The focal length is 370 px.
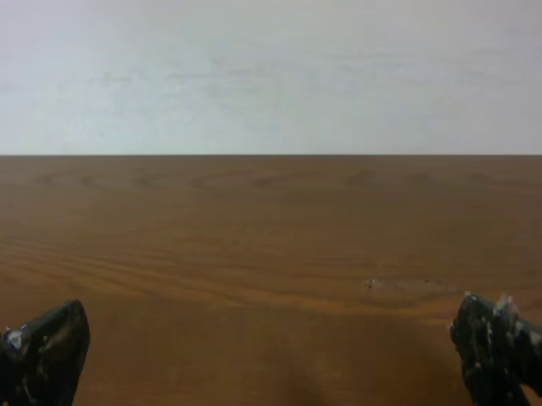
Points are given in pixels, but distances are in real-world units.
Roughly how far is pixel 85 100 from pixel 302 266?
20.72 inches

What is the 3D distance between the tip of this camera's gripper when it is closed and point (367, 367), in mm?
210

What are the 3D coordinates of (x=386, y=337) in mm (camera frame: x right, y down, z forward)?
(92, 107, 292)

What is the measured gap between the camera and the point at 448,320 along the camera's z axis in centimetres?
30.1

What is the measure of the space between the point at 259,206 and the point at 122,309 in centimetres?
20.7

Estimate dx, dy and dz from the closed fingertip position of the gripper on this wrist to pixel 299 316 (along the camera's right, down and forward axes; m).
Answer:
(0.027, 0.064, 0.224)

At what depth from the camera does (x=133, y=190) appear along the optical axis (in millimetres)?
552

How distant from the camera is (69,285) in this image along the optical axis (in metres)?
0.379

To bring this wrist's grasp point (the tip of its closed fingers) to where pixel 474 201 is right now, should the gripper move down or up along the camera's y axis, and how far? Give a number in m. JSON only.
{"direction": "up", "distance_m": 0.036}

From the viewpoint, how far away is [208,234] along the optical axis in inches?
17.21

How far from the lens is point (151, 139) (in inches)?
26.27

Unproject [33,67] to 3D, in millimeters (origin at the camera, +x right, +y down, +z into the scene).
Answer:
(-425, -243, 641)

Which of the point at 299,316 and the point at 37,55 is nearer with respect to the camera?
the point at 299,316

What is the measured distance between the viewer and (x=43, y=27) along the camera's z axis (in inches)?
23.72

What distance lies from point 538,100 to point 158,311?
0.583m

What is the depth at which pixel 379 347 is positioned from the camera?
28.5 cm

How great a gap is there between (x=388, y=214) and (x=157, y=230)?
0.923ft

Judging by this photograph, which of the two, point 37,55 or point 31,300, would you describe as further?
point 37,55

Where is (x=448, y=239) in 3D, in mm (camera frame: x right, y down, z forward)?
(187, 39, 388)

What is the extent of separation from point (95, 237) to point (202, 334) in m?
0.225

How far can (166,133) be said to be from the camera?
2.154ft

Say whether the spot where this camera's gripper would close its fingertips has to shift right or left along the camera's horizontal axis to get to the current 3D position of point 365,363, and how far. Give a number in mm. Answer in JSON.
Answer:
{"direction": "right", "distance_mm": 72}

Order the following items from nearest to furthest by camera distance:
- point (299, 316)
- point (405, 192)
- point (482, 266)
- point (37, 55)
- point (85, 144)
point (299, 316) → point (482, 266) → point (405, 192) → point (37, 55) → point (85, 144)

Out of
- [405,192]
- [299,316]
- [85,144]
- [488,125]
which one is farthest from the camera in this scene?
[85,144]

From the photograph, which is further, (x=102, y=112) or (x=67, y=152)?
(x=67, y=152)

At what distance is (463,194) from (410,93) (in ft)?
0.602

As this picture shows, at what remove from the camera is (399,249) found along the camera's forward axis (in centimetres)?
38.0
